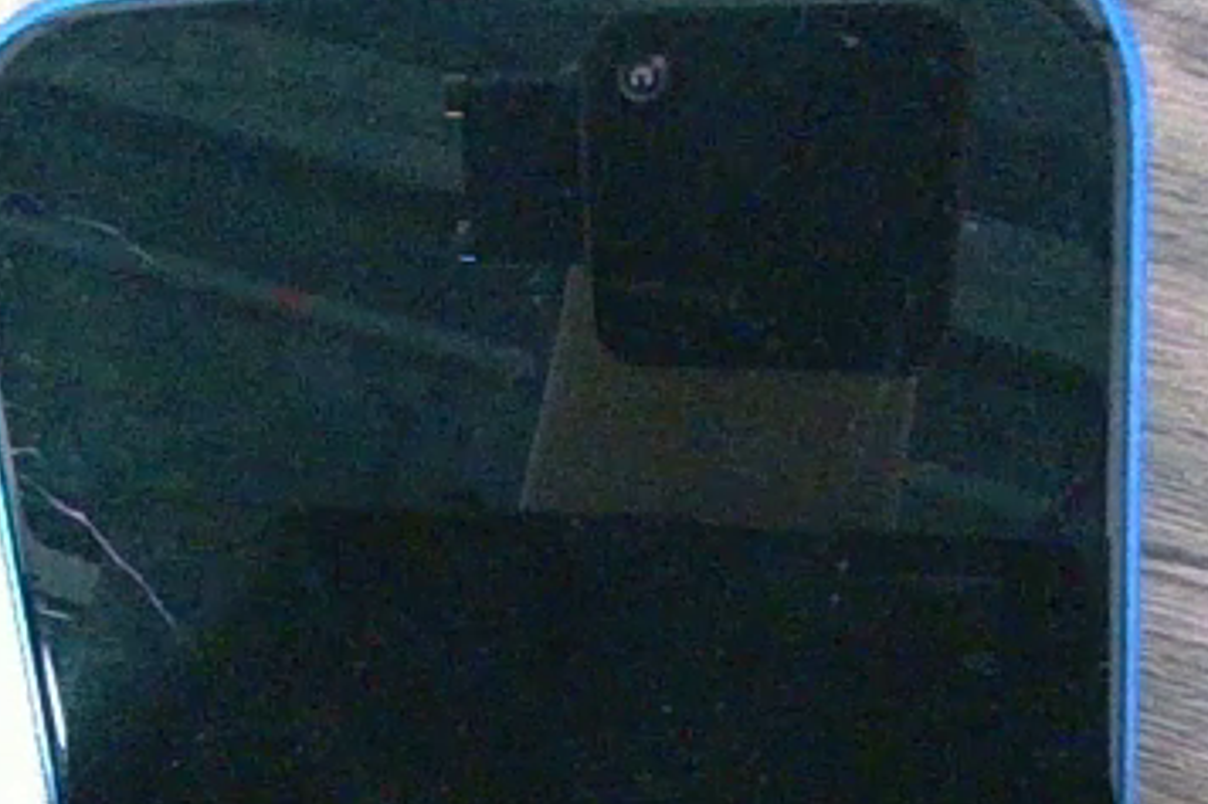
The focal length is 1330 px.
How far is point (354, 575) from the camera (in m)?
0.086
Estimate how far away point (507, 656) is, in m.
0.086
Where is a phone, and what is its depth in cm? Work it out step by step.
Location: (554, 374)
Edges: (22, 617), (1135, 617)
Apparent span = 1135 - 22 = 1113 px
True span ≈ 7.3 cm
Distance from the camera = focal length · true span / apparent span = 1330 · 7.3 / 1113 = 8.7 cm
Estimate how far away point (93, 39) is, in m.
0.079
